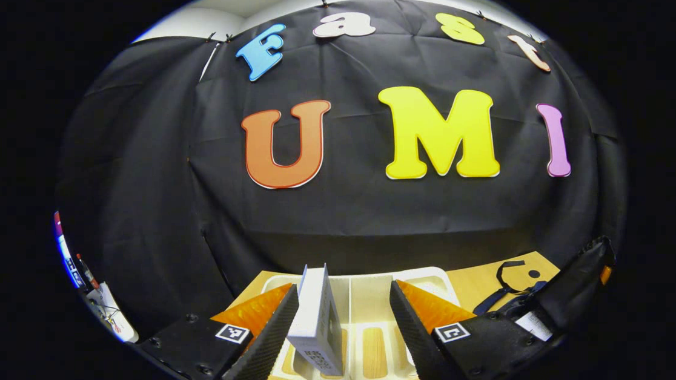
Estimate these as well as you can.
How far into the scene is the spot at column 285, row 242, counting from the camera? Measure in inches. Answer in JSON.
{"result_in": 22.2}
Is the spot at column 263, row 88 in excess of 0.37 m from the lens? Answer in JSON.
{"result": true}
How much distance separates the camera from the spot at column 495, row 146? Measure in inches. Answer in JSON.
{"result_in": 15.7}
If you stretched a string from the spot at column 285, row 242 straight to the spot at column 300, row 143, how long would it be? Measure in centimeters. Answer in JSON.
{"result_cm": 34.5}
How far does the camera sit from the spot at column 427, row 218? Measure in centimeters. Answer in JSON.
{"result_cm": 47.5}
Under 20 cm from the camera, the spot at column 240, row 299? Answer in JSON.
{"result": false}
